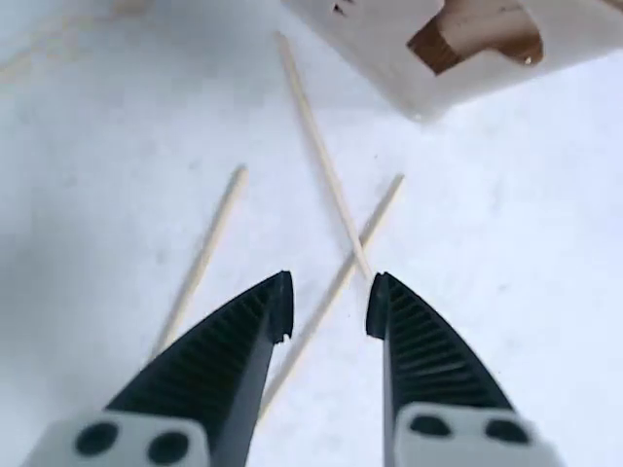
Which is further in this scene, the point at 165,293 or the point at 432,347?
the point at 165,293

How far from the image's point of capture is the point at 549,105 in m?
0.29

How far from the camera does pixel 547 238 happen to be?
0.29 m

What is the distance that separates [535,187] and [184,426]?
284 millimetres

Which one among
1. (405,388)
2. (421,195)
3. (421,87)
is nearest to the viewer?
(405,388)

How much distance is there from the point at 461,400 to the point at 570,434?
0.960ft

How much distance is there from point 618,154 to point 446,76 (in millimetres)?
172

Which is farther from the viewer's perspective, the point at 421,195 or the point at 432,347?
the point at 421,195

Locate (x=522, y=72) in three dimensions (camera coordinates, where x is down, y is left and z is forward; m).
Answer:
(-0.059, -0.082, 0.169)

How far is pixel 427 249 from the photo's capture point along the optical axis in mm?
283

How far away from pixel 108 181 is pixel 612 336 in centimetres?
34.5

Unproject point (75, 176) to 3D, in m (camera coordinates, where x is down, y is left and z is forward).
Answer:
(-0.028, 0.128, 0.248)

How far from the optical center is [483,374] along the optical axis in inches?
3.57

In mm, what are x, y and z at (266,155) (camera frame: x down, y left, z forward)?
(-43, 24, 264)

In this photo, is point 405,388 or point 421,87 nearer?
point 405,388

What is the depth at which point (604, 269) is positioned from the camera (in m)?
0.30

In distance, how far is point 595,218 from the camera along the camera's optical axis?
30.0 centimetres

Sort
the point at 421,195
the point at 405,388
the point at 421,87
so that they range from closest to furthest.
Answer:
the point at 405,388, the point at 421,87, the point at 421,195

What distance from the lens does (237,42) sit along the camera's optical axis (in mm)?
258

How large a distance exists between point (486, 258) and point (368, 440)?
14.0 cm

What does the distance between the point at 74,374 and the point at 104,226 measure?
0.09m

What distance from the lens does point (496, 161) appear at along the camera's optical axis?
0.940ft

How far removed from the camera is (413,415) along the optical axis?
7.7cm
